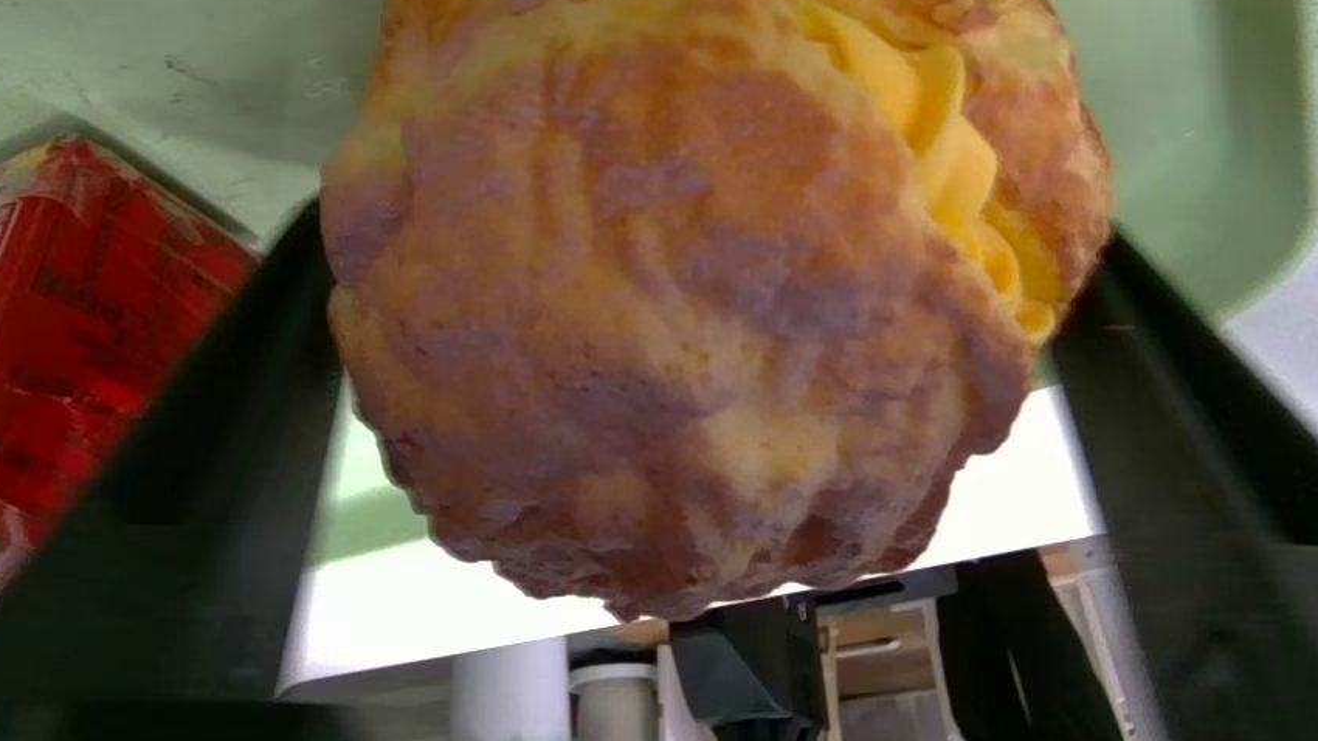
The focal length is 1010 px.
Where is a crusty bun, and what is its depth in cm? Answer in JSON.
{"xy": [718, 166], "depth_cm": 6.9}
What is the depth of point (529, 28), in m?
0.075
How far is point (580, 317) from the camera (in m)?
0.071
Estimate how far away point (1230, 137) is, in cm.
12.9
